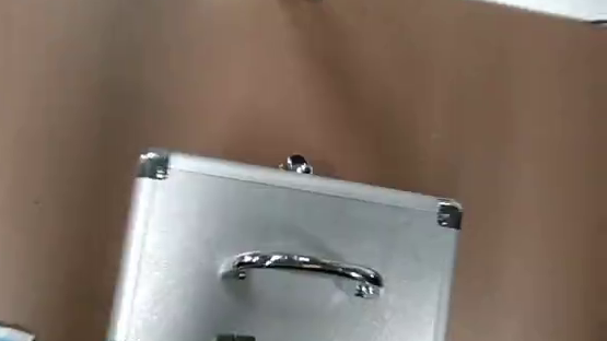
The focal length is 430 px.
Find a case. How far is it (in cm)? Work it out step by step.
Location: (326, 269)
Endpoints: (124, 254), (449, 287)
Span in pixels = sqrt((449 - 124)**2 + (287 - 254)**2) = 327 px
Actual span ~ 23.7 cm
Depth = focal length * actual span / span in pixels = 430 * 23.7 / 327 = 31.2 cm
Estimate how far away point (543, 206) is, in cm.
50.8
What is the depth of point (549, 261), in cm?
50.6
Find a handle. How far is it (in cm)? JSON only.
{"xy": [236, 267], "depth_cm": 29.1}
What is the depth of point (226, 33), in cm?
46.6
